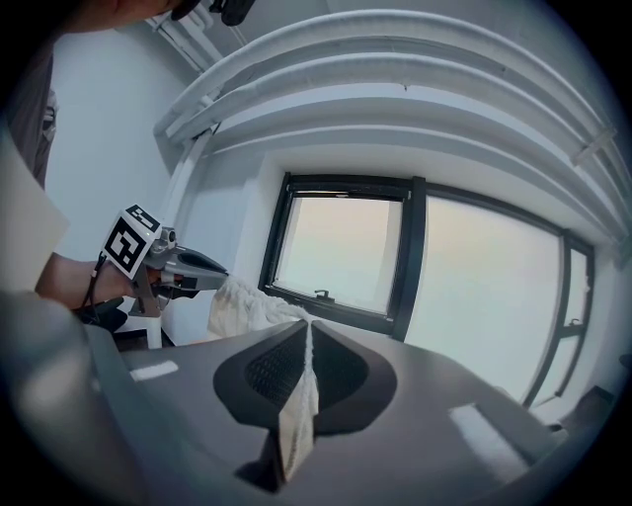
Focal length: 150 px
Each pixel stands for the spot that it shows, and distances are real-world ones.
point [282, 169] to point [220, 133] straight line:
643 millimetres
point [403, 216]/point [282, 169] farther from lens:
point [282, 169]
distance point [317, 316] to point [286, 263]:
418 millimetres
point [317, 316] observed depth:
882 millimetres
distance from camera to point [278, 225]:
1036 millimetres
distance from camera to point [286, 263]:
1049 millimetres
